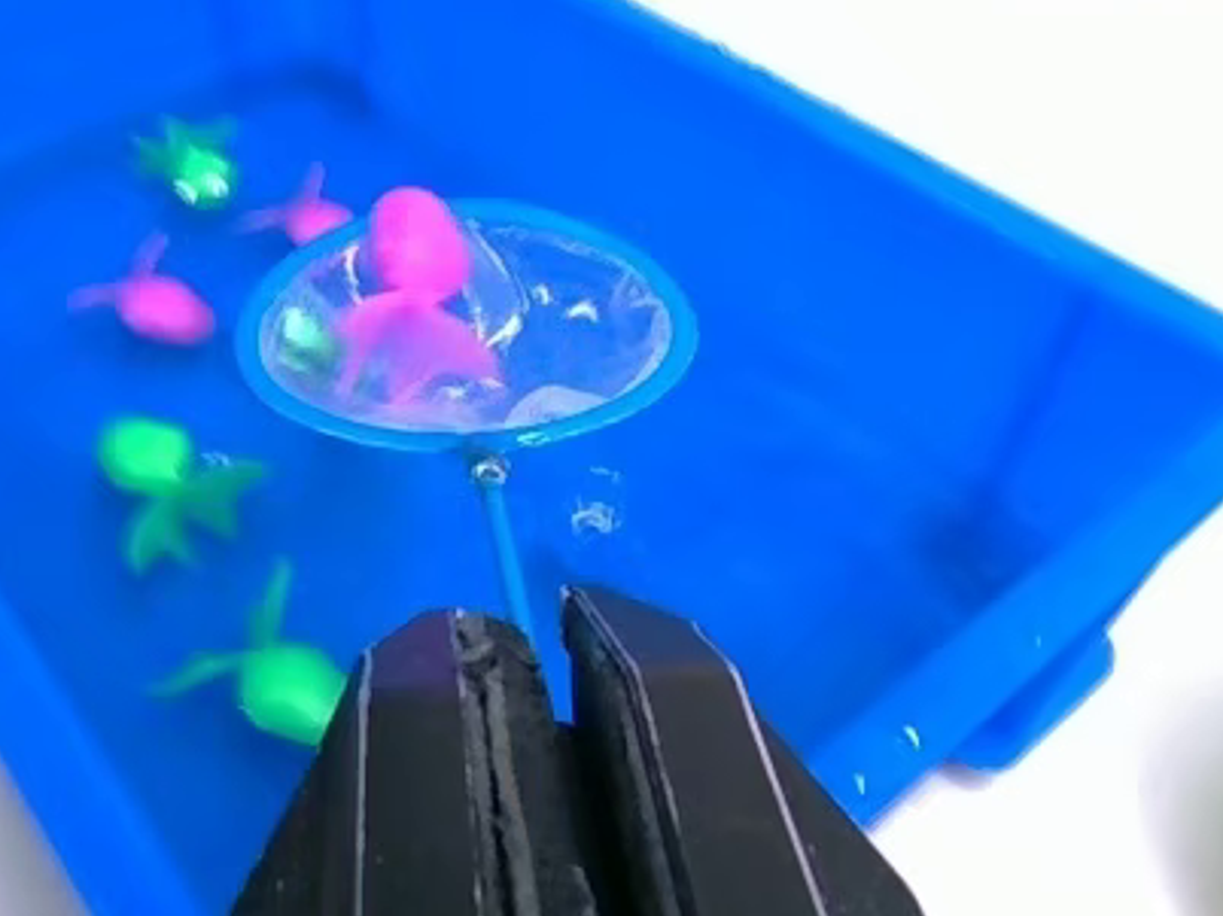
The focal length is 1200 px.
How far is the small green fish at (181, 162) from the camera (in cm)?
34.3
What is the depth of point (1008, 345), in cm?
23.1
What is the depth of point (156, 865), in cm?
14.1
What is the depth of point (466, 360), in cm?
21.1
